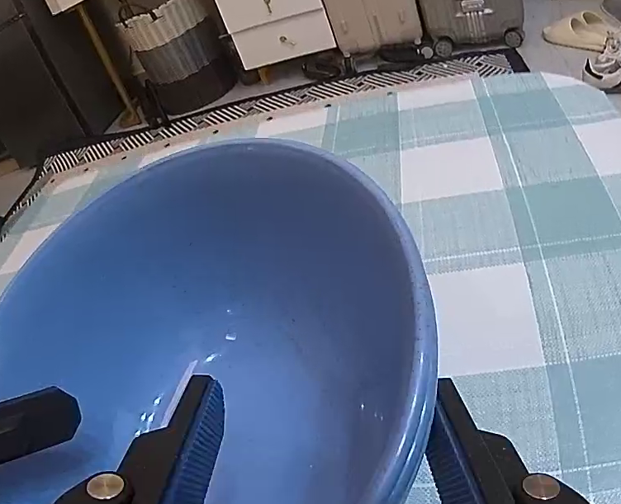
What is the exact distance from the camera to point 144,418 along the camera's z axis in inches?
7.46

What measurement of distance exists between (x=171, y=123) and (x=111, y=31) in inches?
25.80

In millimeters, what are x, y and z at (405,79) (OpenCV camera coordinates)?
(361, -659, 1828)

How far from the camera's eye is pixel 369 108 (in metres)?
0.57

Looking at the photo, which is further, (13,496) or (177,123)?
(177,123)

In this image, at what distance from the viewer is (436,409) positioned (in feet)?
0.33

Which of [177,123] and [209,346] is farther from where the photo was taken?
[177,123]

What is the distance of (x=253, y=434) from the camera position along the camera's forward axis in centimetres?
17.0

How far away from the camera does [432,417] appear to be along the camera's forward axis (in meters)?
0.10

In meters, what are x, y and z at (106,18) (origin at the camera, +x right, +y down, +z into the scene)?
(-1.036, -1.193, 2.228)

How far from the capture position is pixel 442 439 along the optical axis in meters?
0.10

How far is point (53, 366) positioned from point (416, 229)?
291 mm

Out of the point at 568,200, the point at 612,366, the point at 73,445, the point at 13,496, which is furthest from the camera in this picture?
the point at 568,200

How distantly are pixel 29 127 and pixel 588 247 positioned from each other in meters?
2.68

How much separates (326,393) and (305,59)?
2113 mm

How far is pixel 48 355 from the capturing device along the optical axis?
0.593 feet

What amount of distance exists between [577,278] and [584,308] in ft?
0.09

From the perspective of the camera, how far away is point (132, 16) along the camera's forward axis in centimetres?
197.4

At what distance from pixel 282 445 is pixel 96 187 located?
59.4cm

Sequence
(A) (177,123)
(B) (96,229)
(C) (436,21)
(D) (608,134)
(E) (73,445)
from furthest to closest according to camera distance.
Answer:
(A) (177,123)
(C) (436,21)
(D) (608,134)
(B) (96,229)
(E) (73,445)

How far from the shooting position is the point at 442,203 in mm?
407

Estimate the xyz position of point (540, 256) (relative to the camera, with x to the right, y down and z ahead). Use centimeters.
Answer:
(16.3, 0.2, 33.3)

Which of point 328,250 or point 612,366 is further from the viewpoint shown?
point 612,366
